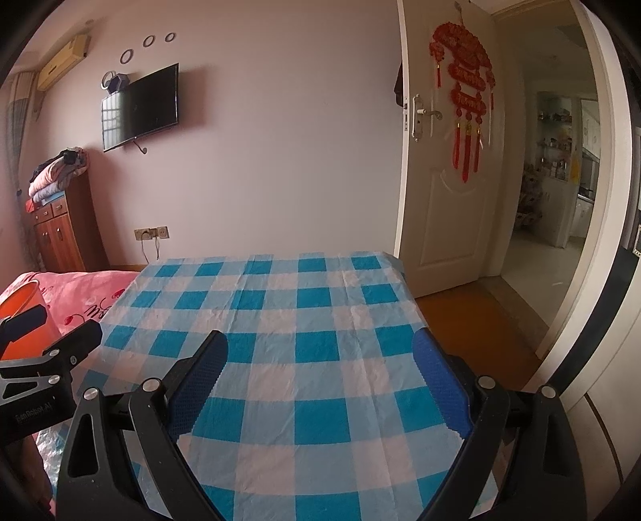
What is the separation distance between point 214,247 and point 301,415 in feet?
5.16

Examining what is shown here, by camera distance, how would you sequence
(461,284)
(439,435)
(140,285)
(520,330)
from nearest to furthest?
(439,435)
(140,285)
(520,330)
(461,284)

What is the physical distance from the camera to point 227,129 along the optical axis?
1226mm

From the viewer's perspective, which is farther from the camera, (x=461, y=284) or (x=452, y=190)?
(x=461, y=284)

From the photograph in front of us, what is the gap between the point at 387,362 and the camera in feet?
0.96

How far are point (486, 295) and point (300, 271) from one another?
144.5cm

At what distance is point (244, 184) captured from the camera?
1399 millimetres

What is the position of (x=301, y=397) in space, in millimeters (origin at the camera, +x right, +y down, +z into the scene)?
(-24, 149, 250)

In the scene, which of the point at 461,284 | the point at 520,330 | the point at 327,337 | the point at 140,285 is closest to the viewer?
the point at 327,337

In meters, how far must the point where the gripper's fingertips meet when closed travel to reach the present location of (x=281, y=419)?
0.17

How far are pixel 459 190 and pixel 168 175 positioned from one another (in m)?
1.77

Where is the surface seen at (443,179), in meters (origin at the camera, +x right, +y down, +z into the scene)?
(0.590, -0.419, 1.058)

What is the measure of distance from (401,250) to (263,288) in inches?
34.84

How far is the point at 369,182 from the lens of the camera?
141.2cm

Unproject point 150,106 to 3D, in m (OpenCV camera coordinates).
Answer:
(-1.075, -0.993, 1.010)

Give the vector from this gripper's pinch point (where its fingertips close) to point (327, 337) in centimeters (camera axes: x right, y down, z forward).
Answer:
(0.5, 6.4, 20.6)

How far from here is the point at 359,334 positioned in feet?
1.11

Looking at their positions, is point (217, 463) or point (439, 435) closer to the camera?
point (217, 463)

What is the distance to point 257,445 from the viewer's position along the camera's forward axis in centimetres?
19.4

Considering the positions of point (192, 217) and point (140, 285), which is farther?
point (192, 217)

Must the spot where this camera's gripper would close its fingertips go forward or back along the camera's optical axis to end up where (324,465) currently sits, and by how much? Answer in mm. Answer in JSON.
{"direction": "forward", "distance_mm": 48}

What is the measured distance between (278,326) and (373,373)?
15.4cm

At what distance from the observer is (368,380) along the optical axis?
0.883 ft

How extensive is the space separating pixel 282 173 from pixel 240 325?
120.8cm

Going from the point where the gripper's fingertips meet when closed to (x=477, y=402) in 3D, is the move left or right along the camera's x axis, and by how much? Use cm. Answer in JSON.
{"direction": "right", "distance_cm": 5.2}

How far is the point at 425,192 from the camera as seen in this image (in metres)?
1.06

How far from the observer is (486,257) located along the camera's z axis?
1.47 meters
